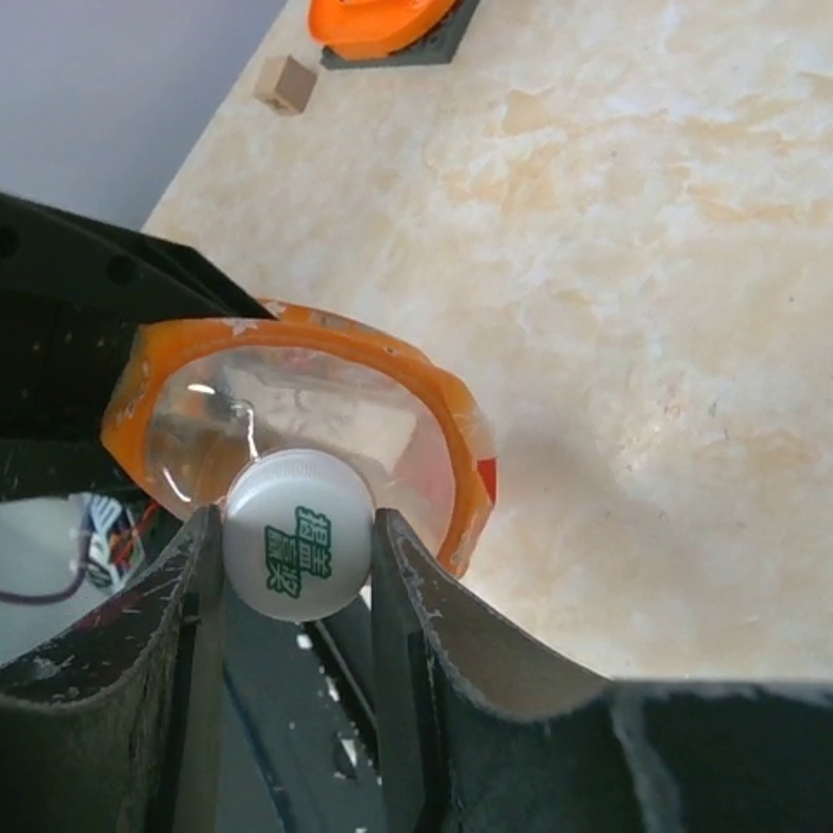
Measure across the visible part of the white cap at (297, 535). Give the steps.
Real size ≈ 3.2 cm
Edge pixels: (291, 620), (303, 451)
Size in the image = √((303 − 291)² + (620 − 451)²) = 169 px
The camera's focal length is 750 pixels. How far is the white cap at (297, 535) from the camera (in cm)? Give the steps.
Distance from the camera = focal length × real size ÷ size in the image = 750 × 3.2 ÷ 169 = 14.2 cm
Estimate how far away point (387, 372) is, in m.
0.19
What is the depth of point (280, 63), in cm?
54.7
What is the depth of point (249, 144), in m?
0.60
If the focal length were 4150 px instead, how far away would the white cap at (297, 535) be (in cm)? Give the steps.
Distance from the camera = focal length × real size ÷ size in the image = 4150 × 3.2 ÷ 169 = 78.6 cm
